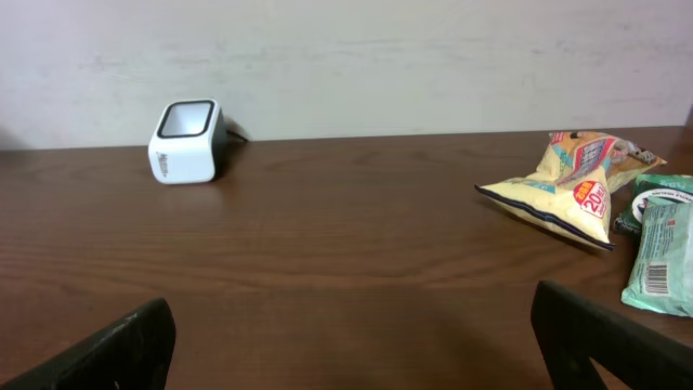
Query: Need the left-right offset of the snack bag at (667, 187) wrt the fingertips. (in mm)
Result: right by 325
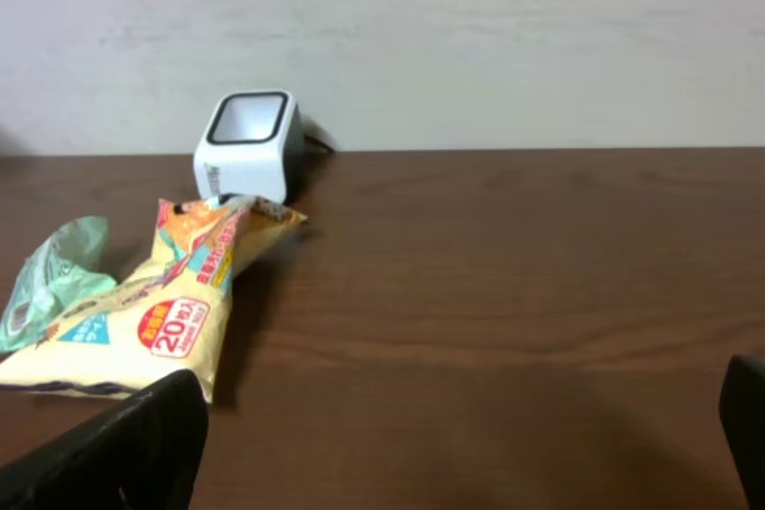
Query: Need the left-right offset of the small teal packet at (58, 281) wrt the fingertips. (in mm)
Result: left by 273
